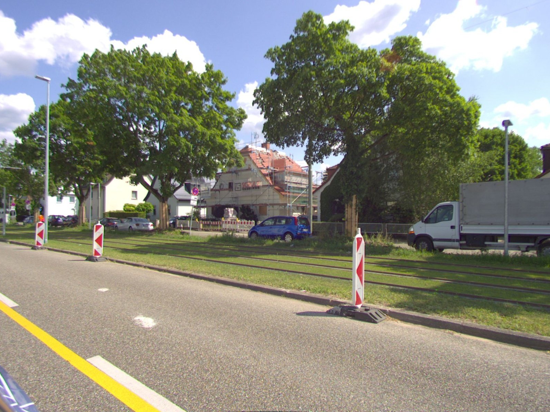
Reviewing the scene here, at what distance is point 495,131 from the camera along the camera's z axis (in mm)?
39012

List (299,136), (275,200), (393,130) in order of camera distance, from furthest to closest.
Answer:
(275,200) > (299,136) > (393,130)

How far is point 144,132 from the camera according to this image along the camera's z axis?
30230mm

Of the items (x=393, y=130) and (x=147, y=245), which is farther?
(x=147, y=245)

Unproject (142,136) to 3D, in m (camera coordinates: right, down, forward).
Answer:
(-12.60, -6.43, 32.39)

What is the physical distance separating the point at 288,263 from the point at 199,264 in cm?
283

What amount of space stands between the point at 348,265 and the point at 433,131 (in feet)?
22.6

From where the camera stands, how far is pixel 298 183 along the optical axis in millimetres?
38725

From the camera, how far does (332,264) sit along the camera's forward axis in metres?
10.9

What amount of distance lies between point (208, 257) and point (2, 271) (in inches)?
241

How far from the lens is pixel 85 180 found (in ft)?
119

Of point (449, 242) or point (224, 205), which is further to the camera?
point (224, 205)

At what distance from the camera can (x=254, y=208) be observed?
130 ft

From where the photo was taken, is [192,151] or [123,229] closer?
[192,151]

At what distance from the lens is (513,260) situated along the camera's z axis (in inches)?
422

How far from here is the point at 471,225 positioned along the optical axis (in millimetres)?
13093

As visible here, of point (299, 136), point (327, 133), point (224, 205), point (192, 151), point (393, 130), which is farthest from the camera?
point (224, 205)

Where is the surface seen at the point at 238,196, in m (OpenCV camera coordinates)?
(-4.28, -1.05, 40.06)

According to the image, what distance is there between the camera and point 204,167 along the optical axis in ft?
97.9

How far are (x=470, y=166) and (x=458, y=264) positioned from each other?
12.2 m

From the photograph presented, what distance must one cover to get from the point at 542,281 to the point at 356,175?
30.2ft

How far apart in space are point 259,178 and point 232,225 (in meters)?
8.46

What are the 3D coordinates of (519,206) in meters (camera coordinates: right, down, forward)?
(8.60, 0.01, 12.16)
